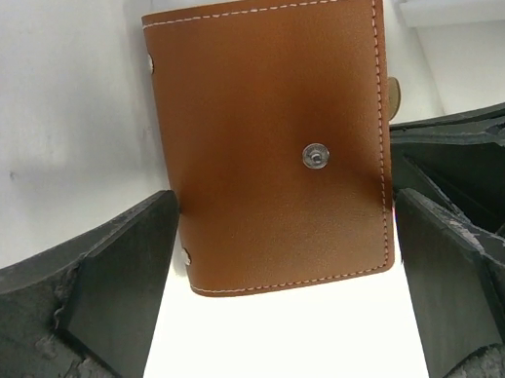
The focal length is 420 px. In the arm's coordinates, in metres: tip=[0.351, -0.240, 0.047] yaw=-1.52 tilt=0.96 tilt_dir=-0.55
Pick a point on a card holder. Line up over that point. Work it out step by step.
Card holder: pixel (271, 134)
Going straight down, the gripper lands at: (285, 198)
Error right in the image ≈ -0.007 m
Error up in the image ≈ 0.023 m
Image right, in the arm's axes = (cos(yaw), sin(yaw)) = (cos(-1.52), sin(-1.52)) = (0.051, -0.999)
Image up, in the arm's axes = (-sin(yaw), cos(yaw)) = (0.999, 0.051)
Move = error right × image right + error up × image up = -0.007 × (0.051, -0.999) + 0.023 × (0.999, 0.051) = (0.023, 0.008) m
Target = tip + move = (0.351, -0.240) + (0.023, 0.008) = (0.374, -0.232) m
Length of the move = √(0.023² + 0.008²) = 0.024 m
Lined up before the move (within 0.02 m)? 0.024 ≥ 0.02, so no
